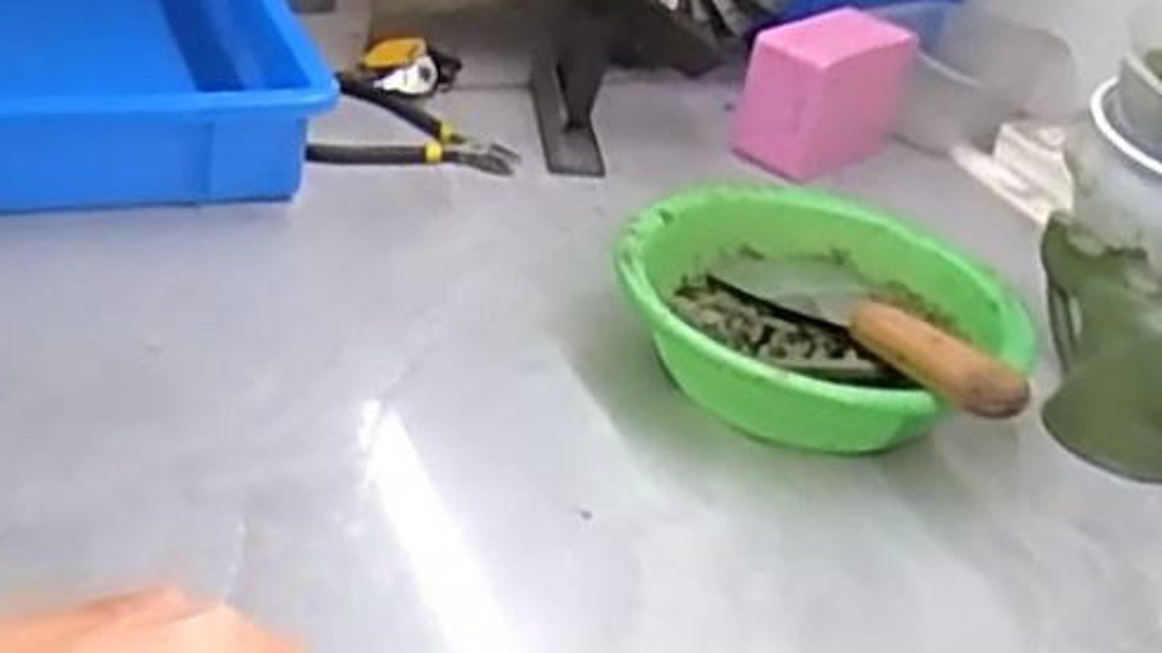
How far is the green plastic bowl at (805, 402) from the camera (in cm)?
76.5
